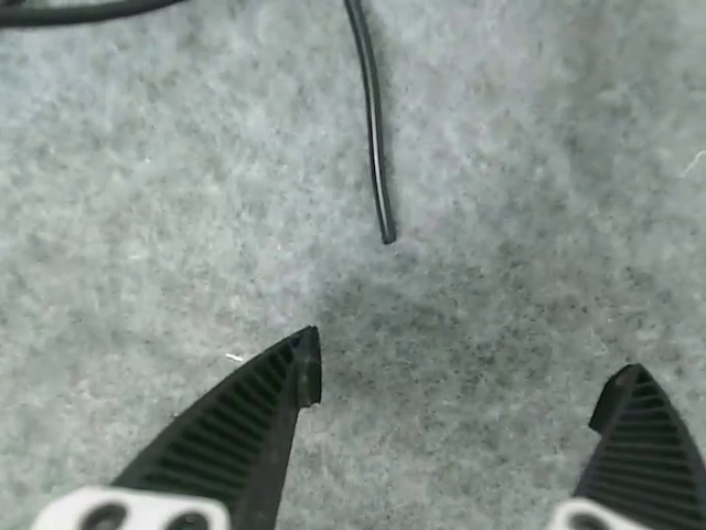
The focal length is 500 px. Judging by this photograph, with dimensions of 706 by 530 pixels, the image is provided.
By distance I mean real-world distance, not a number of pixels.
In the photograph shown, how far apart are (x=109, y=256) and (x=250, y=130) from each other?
0.148 feet

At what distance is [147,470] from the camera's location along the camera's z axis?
7.9 centimetres

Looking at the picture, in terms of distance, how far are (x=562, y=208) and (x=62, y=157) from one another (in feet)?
0.396

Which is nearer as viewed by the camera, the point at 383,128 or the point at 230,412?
the point at 230,412

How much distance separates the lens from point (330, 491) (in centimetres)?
13.4

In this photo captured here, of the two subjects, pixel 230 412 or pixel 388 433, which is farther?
pixel 388 433

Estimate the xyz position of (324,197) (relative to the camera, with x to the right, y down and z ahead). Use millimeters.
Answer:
(-9, -17, 121)

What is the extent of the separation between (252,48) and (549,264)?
9.0cm

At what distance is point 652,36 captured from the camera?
0.397 feet

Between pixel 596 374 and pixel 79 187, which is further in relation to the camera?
pixel 596 374

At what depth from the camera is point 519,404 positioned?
0.135 metres

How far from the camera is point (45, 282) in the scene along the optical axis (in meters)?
0.118

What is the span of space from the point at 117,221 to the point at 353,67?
6.6 centimetres

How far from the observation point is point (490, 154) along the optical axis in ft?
0.404

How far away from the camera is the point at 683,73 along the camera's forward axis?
0.405 ft

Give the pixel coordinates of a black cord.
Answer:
(386, 234)

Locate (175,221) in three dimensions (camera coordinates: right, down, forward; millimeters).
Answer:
(-45, -11, 119)

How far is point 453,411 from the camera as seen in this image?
13.4 centimetres
